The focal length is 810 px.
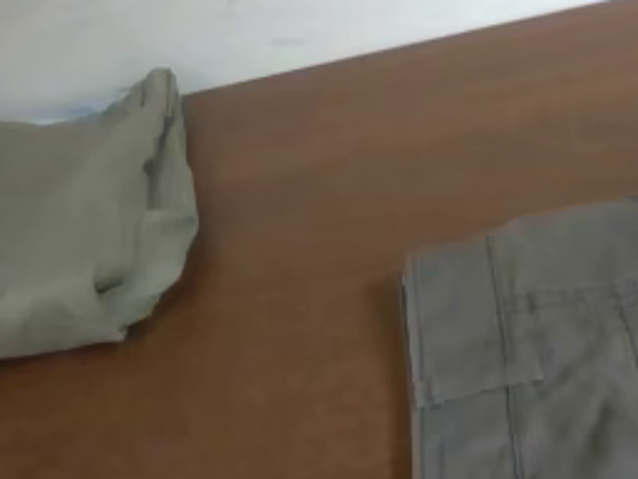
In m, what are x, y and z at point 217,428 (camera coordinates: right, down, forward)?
(-0.043, 0.078, 0.346)

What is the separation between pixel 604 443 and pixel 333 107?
1.066 ft

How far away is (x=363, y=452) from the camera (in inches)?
12.50

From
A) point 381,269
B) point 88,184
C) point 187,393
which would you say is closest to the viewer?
point 187,393

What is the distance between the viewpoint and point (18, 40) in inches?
24.16

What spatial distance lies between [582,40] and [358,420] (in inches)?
13.89

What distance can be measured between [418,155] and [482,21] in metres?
0.184

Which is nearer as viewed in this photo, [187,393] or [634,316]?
[634,316]

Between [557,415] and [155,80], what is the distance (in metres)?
0.398

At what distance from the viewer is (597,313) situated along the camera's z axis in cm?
34.8

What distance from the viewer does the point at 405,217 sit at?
43.8 cm

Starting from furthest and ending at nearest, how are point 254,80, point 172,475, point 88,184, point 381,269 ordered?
point 254,80, point 88,184, point 381,269, point 172,475

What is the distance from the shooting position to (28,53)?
0.619 meters

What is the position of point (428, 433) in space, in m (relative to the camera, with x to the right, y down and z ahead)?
(0.042, 0.074, 0.318)

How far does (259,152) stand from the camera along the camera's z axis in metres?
0.536

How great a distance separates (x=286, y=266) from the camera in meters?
0.425

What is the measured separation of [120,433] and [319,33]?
36.5 centimetres

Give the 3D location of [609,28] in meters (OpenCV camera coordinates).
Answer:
(0.206, -0.150, 0.563)

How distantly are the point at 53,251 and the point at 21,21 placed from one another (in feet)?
0.843

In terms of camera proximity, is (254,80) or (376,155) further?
(254,80)

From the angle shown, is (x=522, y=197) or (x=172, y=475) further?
(x=522, y=197)

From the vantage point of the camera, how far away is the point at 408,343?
36.1 centimetres

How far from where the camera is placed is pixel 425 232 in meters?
0.422
